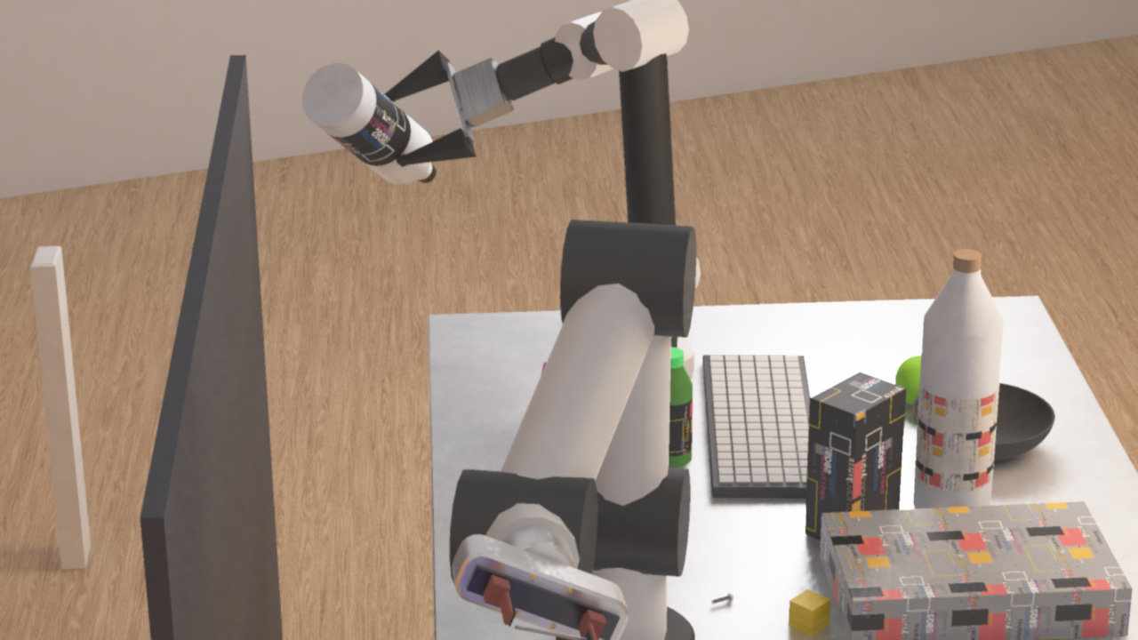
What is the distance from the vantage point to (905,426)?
3.068 metres

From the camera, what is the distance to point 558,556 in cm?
218.0

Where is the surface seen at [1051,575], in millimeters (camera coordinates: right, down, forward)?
(502, 266, 2630)

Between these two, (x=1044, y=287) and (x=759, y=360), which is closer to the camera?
(x=759, y=360)

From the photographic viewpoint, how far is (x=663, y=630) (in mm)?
2557

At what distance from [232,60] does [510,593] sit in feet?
4.164

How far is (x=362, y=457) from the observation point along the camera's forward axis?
440.9 centimetres

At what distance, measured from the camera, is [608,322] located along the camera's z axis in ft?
7.745

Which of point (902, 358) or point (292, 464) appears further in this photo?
point (292, 464)

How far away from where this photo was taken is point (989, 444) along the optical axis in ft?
9.265

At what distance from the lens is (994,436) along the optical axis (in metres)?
2.833

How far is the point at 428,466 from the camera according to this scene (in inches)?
172.34

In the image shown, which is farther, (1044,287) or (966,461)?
(1044,287)

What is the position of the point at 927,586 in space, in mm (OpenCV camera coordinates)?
(371, 275, 2612)

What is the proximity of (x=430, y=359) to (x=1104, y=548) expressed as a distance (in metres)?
0.958

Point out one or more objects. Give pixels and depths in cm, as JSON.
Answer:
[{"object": "box", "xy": [974, 573], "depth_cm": 263.4}, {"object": "bottle", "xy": [958, 391], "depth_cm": 278.1}]

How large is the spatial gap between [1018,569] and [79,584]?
186.8 cm

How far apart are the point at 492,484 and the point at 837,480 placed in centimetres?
61.8
